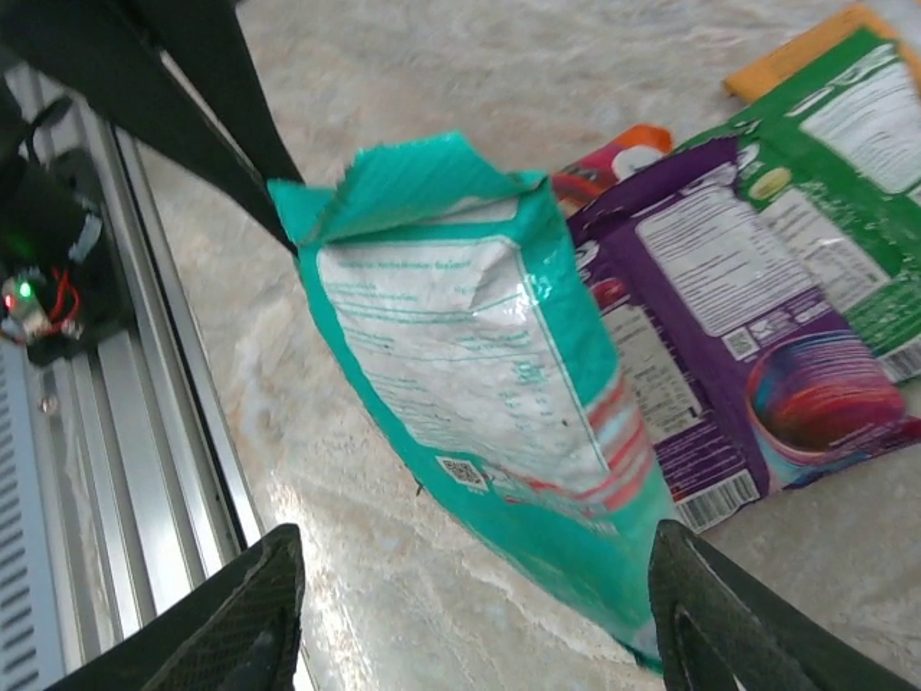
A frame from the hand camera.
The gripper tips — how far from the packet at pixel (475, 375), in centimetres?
Around 3.1 centimetres

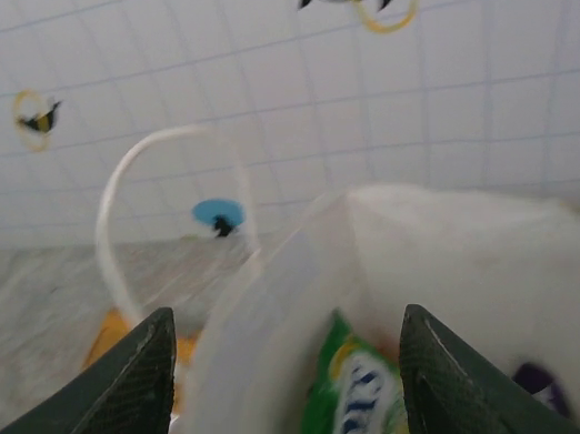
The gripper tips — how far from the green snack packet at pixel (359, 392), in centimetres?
Around 21.3 centimetres

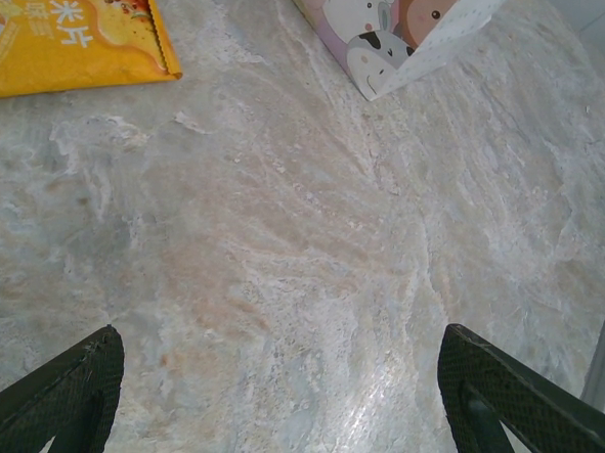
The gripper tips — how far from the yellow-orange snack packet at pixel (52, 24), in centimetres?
Around 22.7 centimetres

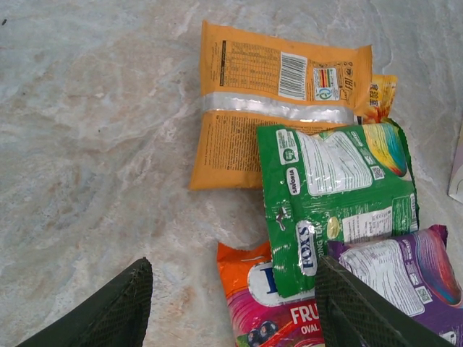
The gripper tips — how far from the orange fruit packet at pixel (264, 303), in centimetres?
Around 13.5 centimetres

